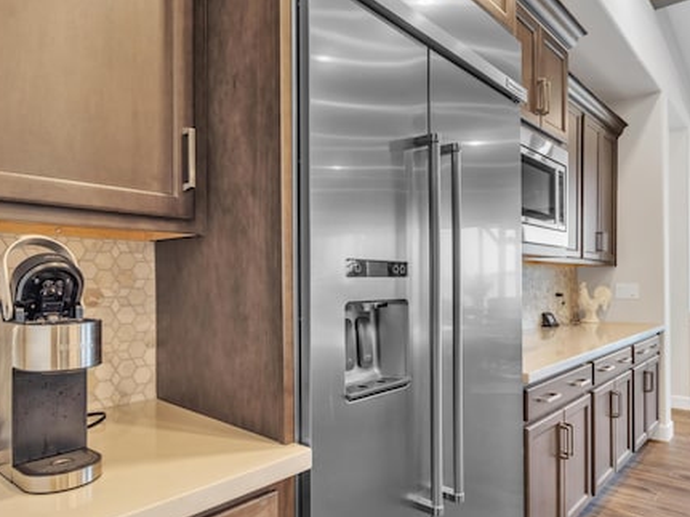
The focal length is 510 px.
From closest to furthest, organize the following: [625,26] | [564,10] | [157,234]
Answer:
[157,234]
[564,10]
[625,26]

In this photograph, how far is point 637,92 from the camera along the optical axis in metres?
3.98

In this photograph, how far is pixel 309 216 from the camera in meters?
1.05

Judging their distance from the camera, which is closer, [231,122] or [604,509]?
[231,122]

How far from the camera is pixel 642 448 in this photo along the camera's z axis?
3535 millimetres

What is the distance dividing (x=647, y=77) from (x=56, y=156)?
4010 millimetres

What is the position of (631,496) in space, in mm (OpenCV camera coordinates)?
(1633, 1360, 2779)

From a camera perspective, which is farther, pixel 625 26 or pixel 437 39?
pixel 625 26

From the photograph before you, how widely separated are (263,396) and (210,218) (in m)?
0.43

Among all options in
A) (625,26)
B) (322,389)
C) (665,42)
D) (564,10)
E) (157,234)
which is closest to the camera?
(322,389)

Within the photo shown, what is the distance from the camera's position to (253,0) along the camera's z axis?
3.61 feet

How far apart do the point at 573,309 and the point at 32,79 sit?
157 inches

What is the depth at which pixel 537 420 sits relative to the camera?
1871 mm

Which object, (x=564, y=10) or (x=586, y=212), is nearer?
(x=564, y=10)

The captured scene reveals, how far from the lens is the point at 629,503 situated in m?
2.70

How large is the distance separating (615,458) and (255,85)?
2.81 meters

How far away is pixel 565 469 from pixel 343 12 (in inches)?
78.8

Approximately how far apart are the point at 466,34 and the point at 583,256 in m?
2.32

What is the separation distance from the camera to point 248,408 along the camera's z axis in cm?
110

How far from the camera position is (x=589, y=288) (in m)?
4.10

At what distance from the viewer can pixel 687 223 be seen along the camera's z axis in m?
4.47

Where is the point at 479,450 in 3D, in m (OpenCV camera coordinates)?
(0.41, 0.59, 1.52)

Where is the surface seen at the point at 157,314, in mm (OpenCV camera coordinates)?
(-515, 156, 1408)
